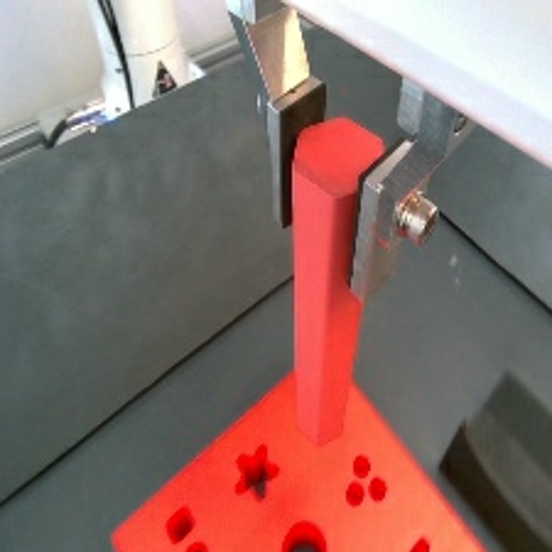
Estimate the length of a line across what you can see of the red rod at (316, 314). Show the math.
True size ~ 15.2 cm
Edge pixels: (301, 428), (343, 119)
Size in the image = sqrt((343 - 301)**2 + (428 - 119)**2) = 312 px
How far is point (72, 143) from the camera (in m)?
0.382
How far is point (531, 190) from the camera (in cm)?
49.5
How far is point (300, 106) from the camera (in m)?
0.135
